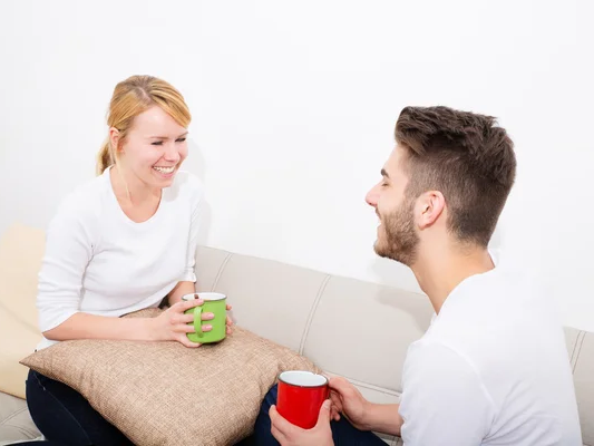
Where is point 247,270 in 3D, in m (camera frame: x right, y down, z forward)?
(-0.14, 0.14, 1.76)

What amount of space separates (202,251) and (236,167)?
289 mm

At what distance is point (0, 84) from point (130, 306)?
1.37 meters

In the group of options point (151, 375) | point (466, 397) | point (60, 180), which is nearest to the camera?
point (466, 397)

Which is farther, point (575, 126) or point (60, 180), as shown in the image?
point (60, 180)

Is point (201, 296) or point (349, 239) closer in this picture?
point (201, 296)

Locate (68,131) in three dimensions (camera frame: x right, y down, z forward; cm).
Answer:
(-88, -35, 233)

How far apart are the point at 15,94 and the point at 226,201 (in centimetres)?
113

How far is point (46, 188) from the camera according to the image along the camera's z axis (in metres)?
2.41

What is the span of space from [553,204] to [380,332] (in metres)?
0.52

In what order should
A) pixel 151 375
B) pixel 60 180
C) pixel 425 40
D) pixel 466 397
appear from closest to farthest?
pixel 466 397
pixel 151 375
pixel 425 40
pixel 60 180

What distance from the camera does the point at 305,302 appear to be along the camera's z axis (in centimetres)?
162

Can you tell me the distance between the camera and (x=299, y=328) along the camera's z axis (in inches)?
63.3

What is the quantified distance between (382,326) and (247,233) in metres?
0.62

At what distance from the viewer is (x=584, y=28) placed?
1.41 meters

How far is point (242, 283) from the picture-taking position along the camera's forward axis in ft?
5.71

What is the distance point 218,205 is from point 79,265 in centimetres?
57

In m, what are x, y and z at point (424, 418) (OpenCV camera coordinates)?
(0.18, 0.28, 0.89)

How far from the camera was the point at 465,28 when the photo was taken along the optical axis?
60.6 inches

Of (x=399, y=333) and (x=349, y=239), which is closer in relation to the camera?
(x=399, y=333)

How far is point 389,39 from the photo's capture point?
1.65 m

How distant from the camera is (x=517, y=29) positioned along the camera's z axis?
58.2 inches

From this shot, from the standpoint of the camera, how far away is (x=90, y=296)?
161cm
